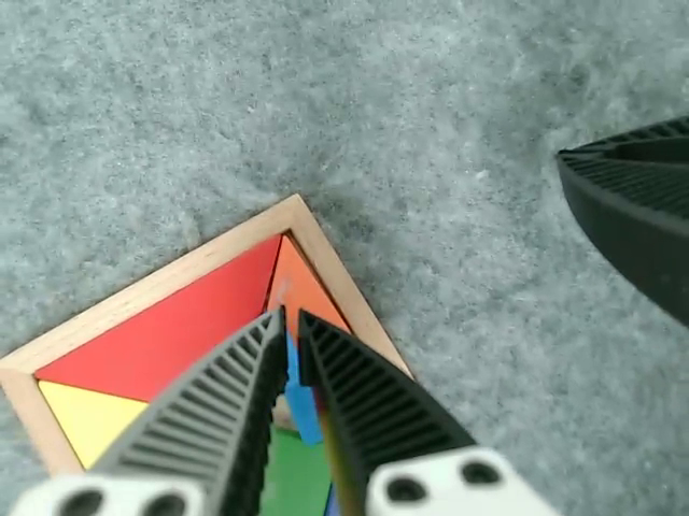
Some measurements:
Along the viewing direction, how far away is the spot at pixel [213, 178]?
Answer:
Approx. 19.6 centimeters.
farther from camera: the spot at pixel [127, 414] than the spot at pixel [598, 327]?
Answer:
No.
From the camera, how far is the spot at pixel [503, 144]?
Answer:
Approx. 21.4 centimeters.
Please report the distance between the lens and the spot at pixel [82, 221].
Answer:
Approx. 18.7 centimeters.
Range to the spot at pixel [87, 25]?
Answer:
Approx. 20.0 centimeters.
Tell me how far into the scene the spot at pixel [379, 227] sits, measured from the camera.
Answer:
Approx. 20.1 centimeters.
